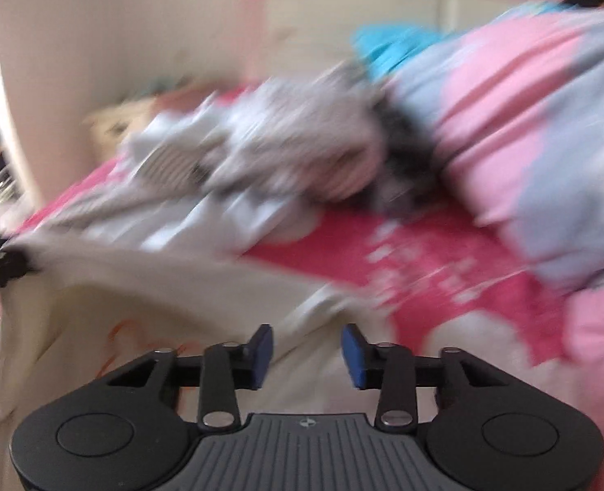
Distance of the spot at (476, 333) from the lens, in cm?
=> The camera is 20.2 centimeters from the spot at (476, 333).
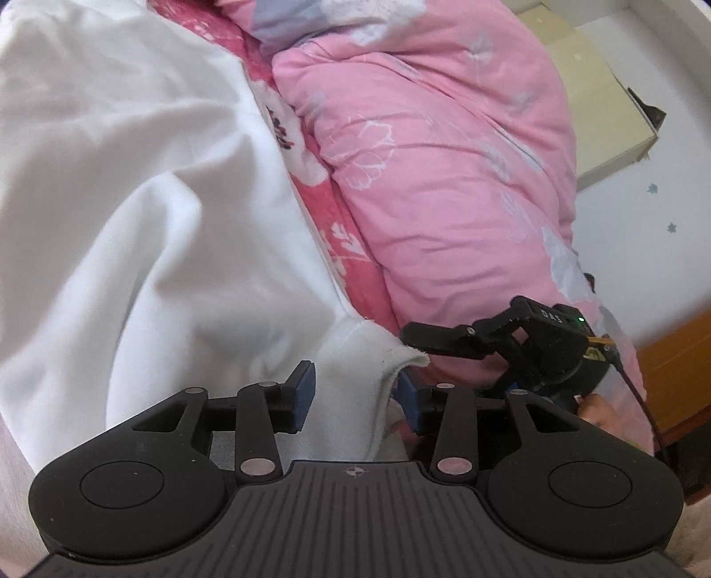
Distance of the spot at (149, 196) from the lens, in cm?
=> The camera is 13.5 centimeters from the spot at (149, 196).
